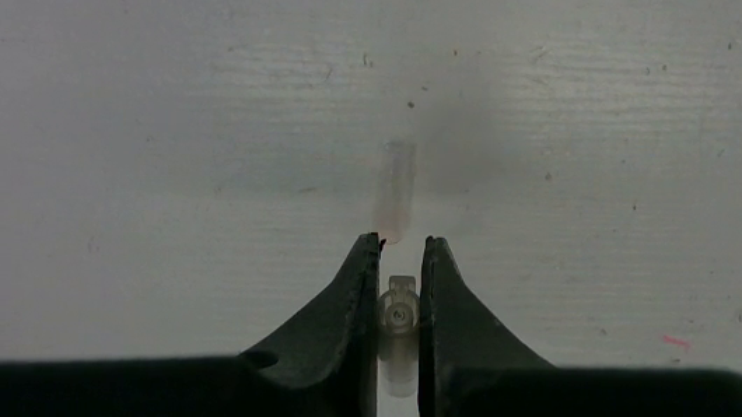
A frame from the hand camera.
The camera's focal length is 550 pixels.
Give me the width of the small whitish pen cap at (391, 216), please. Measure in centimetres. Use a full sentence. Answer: To fit around the small whitish pen cap at (391, 216), the fingers should spread 1.2 centimetres.
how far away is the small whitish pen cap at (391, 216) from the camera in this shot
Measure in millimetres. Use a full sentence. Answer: From the viewpoint of this photo, the small whitish pen cap at (391, 216) is 183 millimetres away.
